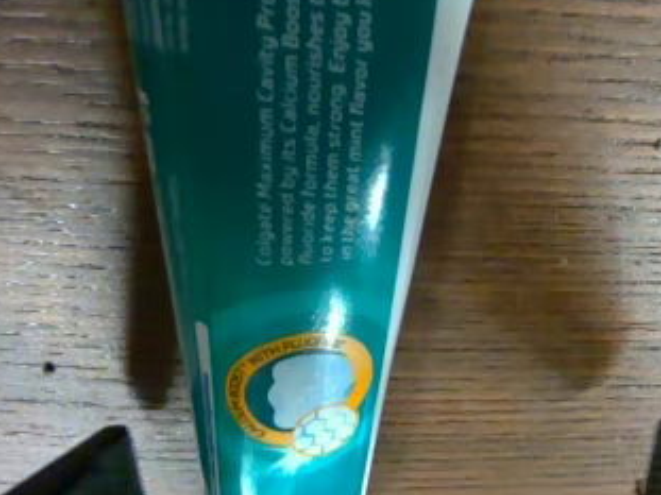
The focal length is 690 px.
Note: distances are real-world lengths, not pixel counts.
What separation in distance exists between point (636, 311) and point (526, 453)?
0.110ft

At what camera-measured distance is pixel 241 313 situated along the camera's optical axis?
0.064 meters

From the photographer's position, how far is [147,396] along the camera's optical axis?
10.1 centimetres

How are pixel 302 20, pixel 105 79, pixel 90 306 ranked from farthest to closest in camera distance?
pixel 90 306 → pixel 105 79 → pixel 302 20

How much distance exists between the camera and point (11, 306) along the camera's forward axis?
9.0cm

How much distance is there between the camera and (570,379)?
98mm

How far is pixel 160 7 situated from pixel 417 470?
3.42 inches

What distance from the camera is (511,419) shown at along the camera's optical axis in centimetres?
10.4

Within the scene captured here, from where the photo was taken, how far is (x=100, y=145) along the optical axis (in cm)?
7.4

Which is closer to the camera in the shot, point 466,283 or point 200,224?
point 200,224

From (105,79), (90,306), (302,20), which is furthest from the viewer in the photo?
(90,306)

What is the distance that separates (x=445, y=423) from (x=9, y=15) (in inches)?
3.07

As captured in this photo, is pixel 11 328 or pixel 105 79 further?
pixel 11 328

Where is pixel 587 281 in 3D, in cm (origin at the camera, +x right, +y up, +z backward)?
(3.3, -0.4, -8.6)

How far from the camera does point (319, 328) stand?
0.065m

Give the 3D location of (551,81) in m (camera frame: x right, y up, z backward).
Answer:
(0.023, 0.017, -0.068)

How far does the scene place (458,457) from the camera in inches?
4.36

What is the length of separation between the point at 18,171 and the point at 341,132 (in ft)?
0.134

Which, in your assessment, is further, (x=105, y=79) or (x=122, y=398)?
(x=122, y=398)

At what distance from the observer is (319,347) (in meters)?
0.067

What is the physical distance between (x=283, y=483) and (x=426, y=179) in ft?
0.124

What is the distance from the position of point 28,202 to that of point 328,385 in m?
0.039

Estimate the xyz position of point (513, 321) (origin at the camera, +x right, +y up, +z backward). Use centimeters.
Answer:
(2.4, -1.0, -9.0)
